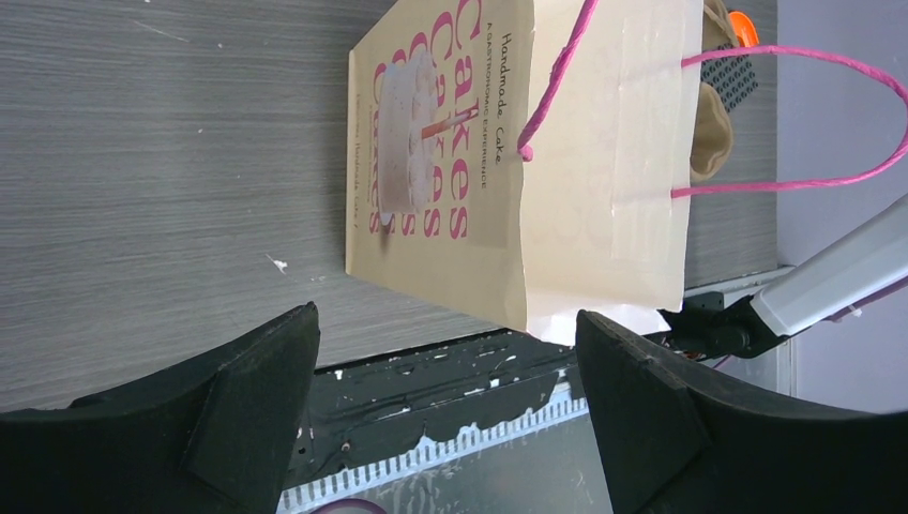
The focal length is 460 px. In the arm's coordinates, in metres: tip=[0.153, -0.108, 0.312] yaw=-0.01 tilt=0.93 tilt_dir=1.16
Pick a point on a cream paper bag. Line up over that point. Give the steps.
Cream paper bag: at (512, 240)
Going straight down, the gripper lands at: (294, 266)
Gap right in the image ≈ 0.052 m
Gap up in the image ≈ 0.024 m
Image right, in the arm's axes = (cos(yaw), sin(yaw)) = (cos(-0.01), sin(-0.01)) = (1.000, -0.010)
Image up, in the arm's axes = (-sin(yaw), cos(yaw)) = (0.010, 1.000)
Move = gap right × image right + gap up × image up = 0.052 × (1.000, -0.010) + 0.024 × (0.010, 1.000) = (0.052, 0.023) m
Target = tip + move = (0.153, -0.108) + (0.052, 0.023) = (0.205, -0.085) m
Length of the move = √(0.052² + 0.023²) = 0.057 m
Already lined up (within 0.02 m)? 0.057 ≥ 0.02, so no
